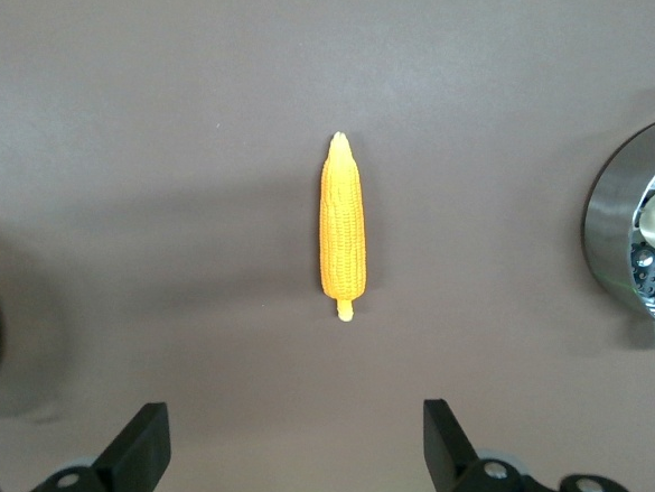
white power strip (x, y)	not in view
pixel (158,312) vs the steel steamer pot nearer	steel steamer pot
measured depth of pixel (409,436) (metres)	0.575
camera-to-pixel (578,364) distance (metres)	0.549
